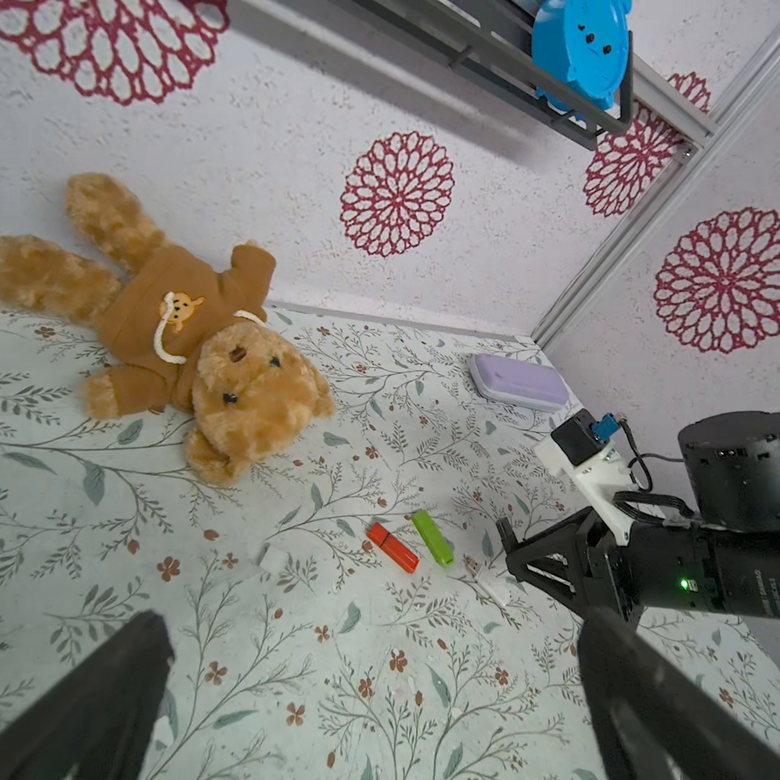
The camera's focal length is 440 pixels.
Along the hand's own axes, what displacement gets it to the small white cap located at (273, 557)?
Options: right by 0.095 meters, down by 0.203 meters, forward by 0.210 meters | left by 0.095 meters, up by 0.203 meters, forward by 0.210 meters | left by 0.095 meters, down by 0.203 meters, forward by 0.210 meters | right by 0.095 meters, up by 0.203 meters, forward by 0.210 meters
left by 0.095 meters, down by 0.203 meters, forward by 0.210 meters

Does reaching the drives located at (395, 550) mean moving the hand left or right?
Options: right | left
right

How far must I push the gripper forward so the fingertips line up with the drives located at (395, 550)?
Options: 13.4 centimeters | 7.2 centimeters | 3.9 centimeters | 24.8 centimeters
24.8 centimeters

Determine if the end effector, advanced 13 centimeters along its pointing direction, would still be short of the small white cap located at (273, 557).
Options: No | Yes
Yes

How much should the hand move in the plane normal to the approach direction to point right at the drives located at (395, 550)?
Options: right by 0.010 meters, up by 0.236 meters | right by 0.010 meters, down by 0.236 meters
right by 0.010 meters, down by 0.236 meters

